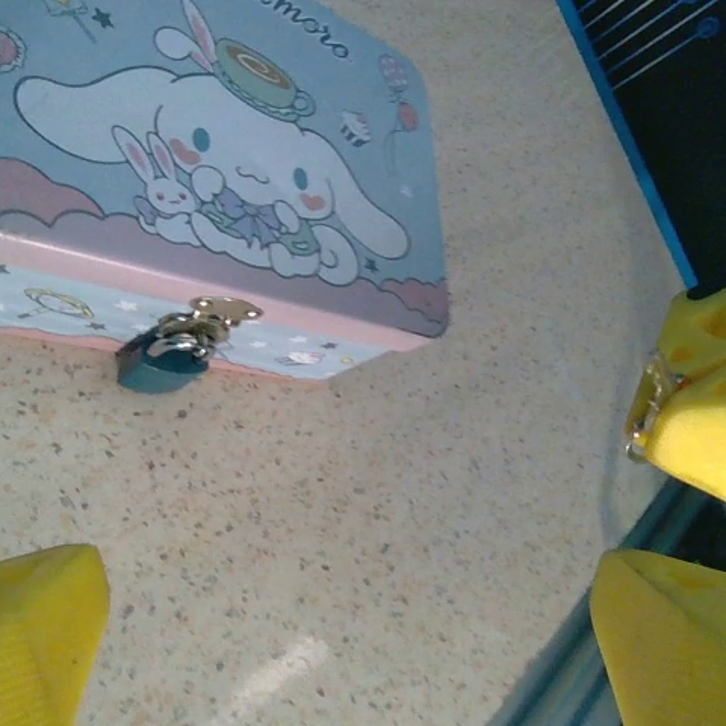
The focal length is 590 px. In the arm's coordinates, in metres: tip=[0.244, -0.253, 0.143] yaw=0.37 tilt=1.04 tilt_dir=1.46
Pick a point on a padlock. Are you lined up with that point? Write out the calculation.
Padlock: pixel (164, 357)
Going straight down, the gripper lands at: (96, 590)
Gap right in the image ≈ 0.003 m
Gap up in the image ≈ 0.073 m
Image right, in the arm's axes = (cos(yaw), sin(yaw)) = (cos(0.37), sin(0.37)) = (0.932, 0.362)
Image up, in the arm's axes = (-sin(yaw), cos(yaw)) = (-0.362, 0.932)
Move = gap right × image right + gap up × image up = 0.003 × (0.932, 0.362) + 0.073 × (-0.362, 0.932) = (-0.024, 0.069) m
Target = tip + move = (0.244, -0.253) + (-0.024, 0.069) = (0.220, -0.184) m
Length of the move = √((-0.024)² + 0.069²) = 0.073 m
Lined up (within 0.02 m)? 0.073 ≥ 0.02, so no
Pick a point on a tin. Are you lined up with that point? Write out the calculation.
Tin: pixel (159, 136)
Going straight down, the gripper lands at: (96, 590)
Gap right in the image ≈ -0.025 m, after correcting for the viewing angle (in raw pixels, the point is right of the landing spot)
Gap up in the image ≈ 0.116 m
Image right, in the arm's axes = (cos(yaw), sin(yaw)) = (cos(0.37), sin(0.37)) = (0.932, 0.362)
Image up, in the arm's axes = (-sin(yaw), cos(yaw)) = (-0.362, 0.932)
Move = gap right × image right + gap up × image up = -0.025 × (0.932, 0.362) + 0.116 × (-0.362, 0.932) = (-0.065, 0.099) m
Target = tip + move = (0.244, -0.253) + (-0.065, 0.099) = (0.179, -0.154) m
Length of the move = √((-0.065)² + 0.099²) = 0.118 m
Lined up (within 0.02 m)? 0.118 ≥ 0.02, so no
